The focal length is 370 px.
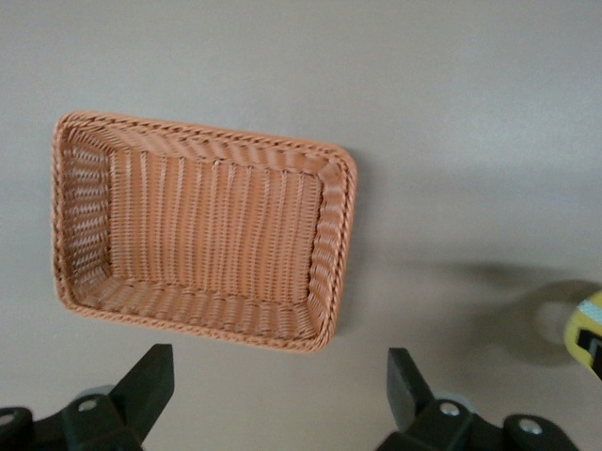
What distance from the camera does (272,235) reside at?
0.468 m

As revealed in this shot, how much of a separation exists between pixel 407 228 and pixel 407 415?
36.1 centimetres

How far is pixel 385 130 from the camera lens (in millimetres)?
441

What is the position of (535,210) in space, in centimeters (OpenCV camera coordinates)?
(28.8, -2.3, 44.9)

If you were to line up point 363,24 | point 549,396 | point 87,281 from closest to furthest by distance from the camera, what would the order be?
point 363,24, point 87,281, point 549,396

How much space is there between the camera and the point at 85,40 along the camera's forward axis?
44.2 cm

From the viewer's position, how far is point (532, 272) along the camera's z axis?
0.464m

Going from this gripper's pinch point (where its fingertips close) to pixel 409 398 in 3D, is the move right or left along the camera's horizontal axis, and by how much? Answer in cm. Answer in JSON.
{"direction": "right", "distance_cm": 4.5}

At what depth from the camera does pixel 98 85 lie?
1.480 ft

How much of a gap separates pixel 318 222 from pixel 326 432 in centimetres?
31.1

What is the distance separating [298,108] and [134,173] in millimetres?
224

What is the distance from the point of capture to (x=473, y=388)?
19.61 inches

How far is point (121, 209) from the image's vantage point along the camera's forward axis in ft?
1.551

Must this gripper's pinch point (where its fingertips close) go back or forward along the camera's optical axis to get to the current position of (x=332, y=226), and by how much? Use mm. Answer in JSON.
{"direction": "forward", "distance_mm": 260}

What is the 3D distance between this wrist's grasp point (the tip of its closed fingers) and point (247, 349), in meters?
0.366

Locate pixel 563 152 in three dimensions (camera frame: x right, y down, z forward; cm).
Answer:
(31.2, -9.3, 43.4)

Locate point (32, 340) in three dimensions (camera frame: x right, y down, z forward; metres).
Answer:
(-0.394, 0.161, 0.525)

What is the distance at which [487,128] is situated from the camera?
1.424 ft

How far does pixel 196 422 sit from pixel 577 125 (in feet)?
2.103

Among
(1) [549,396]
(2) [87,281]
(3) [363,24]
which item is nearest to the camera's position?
(3) [363,24]

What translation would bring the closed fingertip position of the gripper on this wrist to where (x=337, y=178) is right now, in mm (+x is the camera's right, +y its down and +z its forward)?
(48, -120, 246)

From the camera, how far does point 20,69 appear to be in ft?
1.487

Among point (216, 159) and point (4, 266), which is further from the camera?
point (4, 266)

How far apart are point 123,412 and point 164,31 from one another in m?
0.452

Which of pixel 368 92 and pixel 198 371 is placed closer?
pixel 368 92

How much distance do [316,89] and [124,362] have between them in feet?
1.512

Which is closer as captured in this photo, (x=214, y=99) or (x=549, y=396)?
(x=214, y=99)
